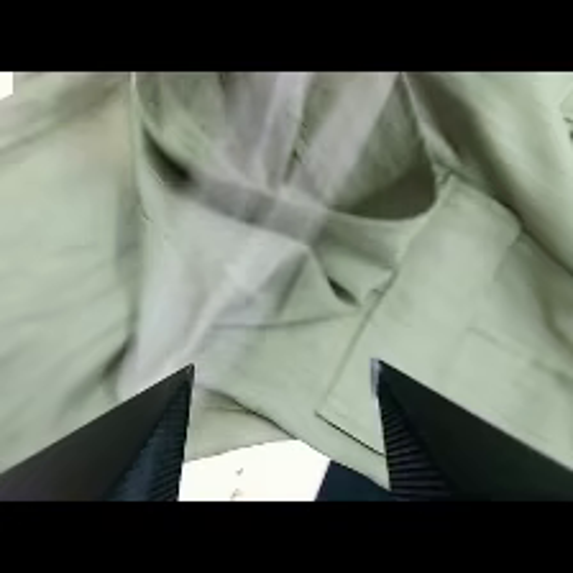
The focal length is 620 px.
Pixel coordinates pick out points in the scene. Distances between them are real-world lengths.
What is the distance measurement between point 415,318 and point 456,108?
109 millimetres

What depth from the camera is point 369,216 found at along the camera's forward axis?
29.8 centimetres

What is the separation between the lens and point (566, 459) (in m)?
0.343

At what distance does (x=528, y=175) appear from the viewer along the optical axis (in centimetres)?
31.1

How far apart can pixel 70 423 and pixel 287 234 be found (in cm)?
12.7

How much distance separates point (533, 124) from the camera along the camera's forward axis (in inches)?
12.00

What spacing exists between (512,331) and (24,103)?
0.877 ft

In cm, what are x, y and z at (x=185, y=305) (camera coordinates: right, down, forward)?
(-3.5, 0.4, 26.6)

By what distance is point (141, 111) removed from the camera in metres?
0.269

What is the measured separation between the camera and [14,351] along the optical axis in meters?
0.253

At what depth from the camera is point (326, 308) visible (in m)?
0.295

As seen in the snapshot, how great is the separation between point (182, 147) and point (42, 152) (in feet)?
0.196

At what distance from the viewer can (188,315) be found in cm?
26.7

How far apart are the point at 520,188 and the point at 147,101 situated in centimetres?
19.1

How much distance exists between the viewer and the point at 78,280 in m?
0.260

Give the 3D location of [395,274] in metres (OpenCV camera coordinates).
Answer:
(0.065, -0.011, 0.314)

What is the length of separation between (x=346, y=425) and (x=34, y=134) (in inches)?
7.66

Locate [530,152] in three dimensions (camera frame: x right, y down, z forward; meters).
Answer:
(0.132, -0.072, 0.307)
